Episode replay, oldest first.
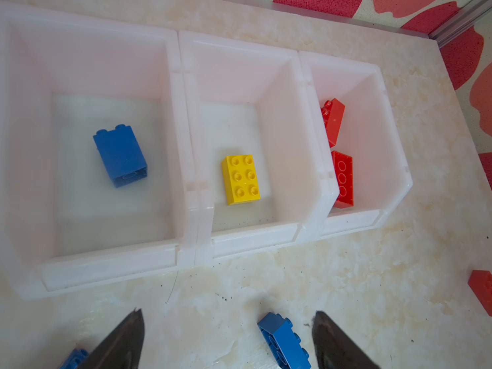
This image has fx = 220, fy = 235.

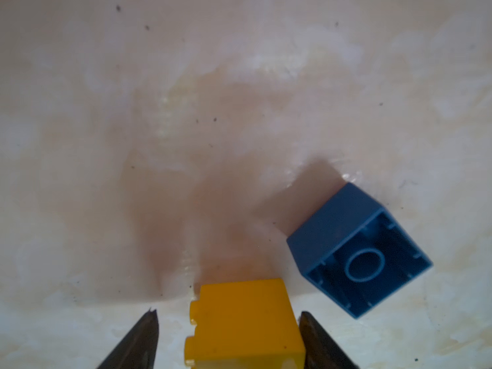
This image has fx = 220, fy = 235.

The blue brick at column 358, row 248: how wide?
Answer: About 3 cm
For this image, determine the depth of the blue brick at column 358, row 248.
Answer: About 7 cm
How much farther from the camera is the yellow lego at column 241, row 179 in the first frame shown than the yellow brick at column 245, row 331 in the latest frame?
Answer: 15 cm
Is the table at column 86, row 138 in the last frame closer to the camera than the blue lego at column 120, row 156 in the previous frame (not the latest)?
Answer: Yep
